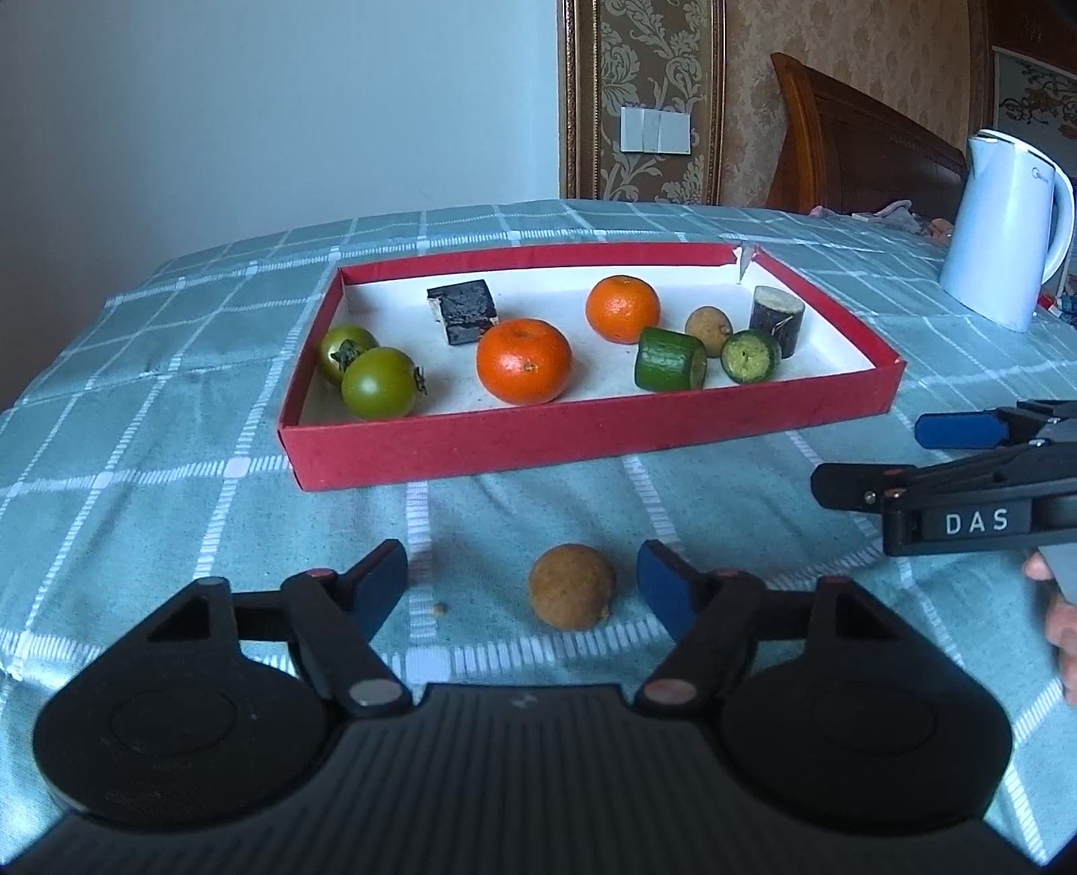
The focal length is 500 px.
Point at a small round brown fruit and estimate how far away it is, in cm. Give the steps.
Location: (570, 584)
Endpoints: (528, 587), (613, 587)
Apparent size = 613 − 528 = 85 px
True size ≈ 2.5 cm
Distance from the camera = focal length × true size ÷ apparent size = 500 × 2.5 ÷ 85 = 14.7 cm
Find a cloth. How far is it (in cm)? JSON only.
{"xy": [143, 466], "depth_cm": 20.8}
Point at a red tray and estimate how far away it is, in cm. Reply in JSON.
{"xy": [458, 429], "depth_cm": 18.4}
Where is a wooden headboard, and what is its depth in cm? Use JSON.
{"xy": [850, 153], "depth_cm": 101.1}
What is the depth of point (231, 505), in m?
0.19
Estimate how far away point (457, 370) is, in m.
0.27
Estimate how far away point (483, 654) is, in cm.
14.0
